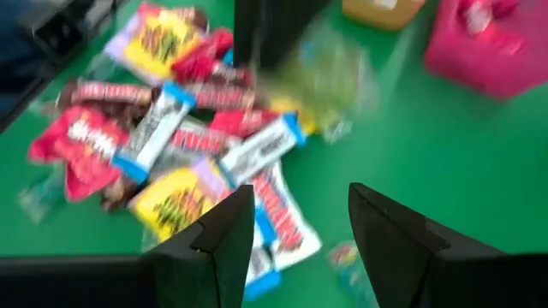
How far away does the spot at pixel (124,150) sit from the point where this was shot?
It's 249 millimeters away.
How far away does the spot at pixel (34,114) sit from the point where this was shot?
It's 290 millimeters away.
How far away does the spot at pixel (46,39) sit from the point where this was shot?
It's 280 millimeters away.
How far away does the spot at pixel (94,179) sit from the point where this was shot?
It's 240 millimeters away.
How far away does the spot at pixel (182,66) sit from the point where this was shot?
It's 294 millimeters away.
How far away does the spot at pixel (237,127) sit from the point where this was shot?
It's 270 millimeters away.
